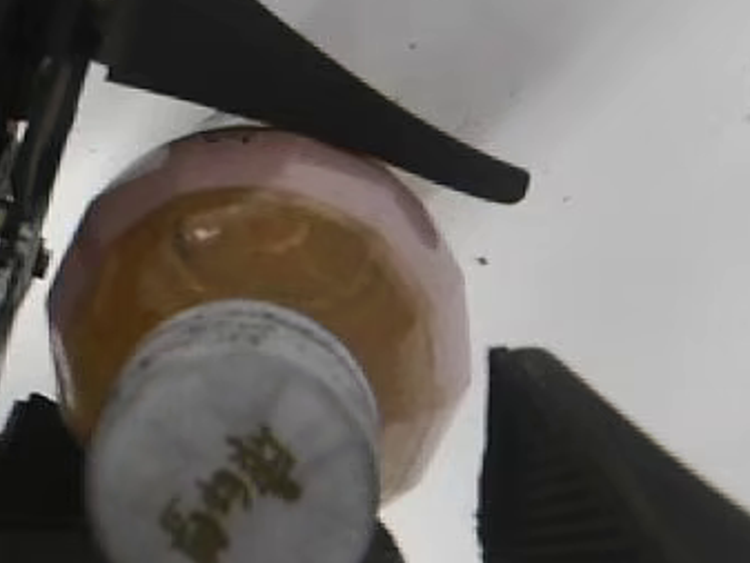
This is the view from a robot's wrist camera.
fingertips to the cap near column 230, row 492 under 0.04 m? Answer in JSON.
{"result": true}

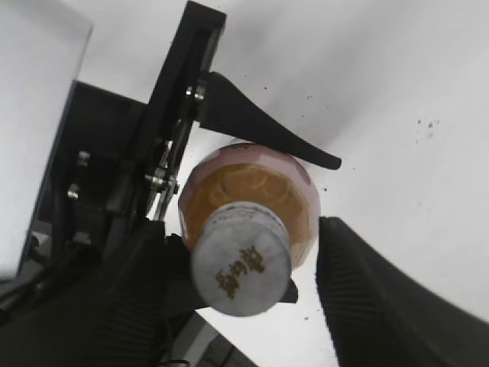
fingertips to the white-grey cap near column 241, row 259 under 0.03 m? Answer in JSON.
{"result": true}

